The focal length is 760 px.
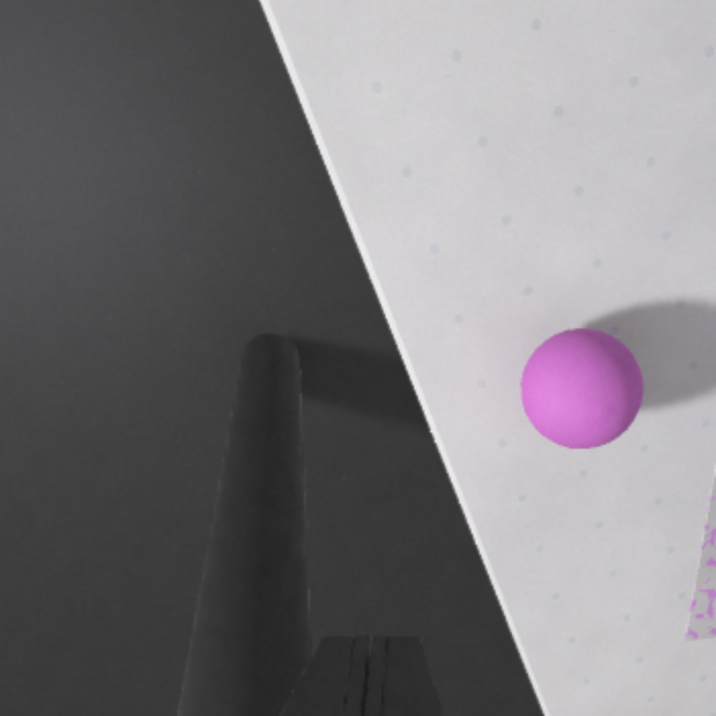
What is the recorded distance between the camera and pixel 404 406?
125.1cm

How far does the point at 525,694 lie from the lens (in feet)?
4.826

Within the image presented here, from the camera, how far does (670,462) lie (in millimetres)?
302

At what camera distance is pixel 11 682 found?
1.356 metres

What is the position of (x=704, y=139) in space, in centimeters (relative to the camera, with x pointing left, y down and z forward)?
(-12.1, -7.5, 26.2)

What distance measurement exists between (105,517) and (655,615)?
109.8cm

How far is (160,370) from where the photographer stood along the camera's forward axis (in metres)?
1.200

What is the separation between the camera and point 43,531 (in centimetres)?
126.9

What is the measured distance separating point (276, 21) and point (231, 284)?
3.079ft

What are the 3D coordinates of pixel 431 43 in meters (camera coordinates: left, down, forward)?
(-0.024, -0.097, 0.247)

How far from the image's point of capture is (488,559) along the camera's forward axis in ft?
1.016

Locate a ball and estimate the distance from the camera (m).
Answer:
(582, 388), 0.244 m

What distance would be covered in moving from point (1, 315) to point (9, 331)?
2.5 centimetres

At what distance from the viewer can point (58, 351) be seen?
1.179 meters
